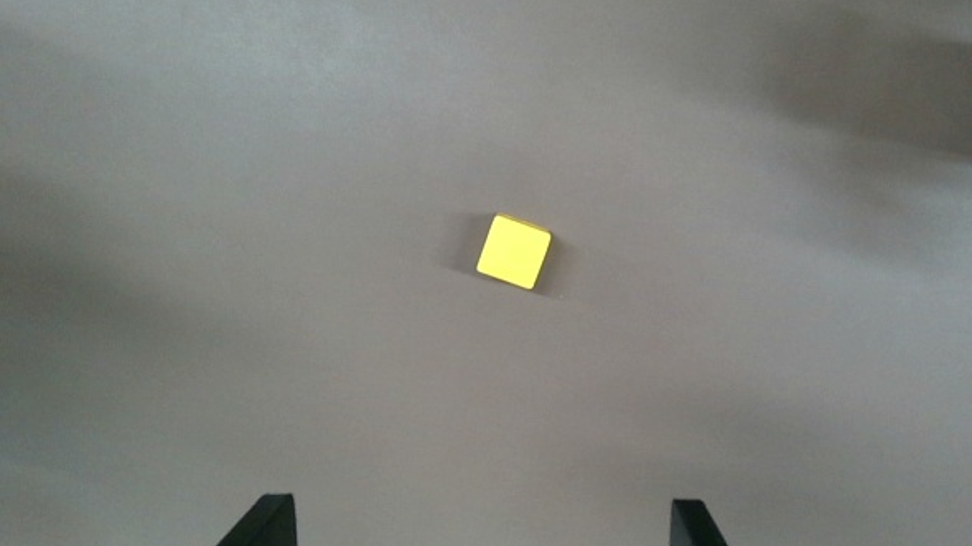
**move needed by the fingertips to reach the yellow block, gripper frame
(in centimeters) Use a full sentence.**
Expressed in the hand's own frame, the displacement to the yellow block is 0.1 cm to the right, 4.6 cm up and 36.8 cm forward.

